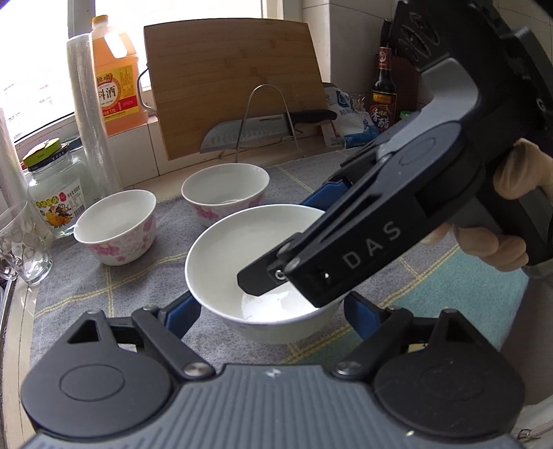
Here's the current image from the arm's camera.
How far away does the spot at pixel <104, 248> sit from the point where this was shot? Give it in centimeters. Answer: About 22.5 centimeters from the camera.
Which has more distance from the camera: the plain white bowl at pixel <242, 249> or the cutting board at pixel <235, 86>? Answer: My answer is the cutting board.
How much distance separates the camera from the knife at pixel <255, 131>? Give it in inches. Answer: Roughly 17.4 inches from the viewpoint.
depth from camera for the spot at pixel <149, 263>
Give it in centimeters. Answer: Depth: 26.3 centimeters.
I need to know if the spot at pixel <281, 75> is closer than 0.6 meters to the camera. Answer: Yes
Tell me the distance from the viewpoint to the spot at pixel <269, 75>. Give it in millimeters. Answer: That's 438 millimeters.
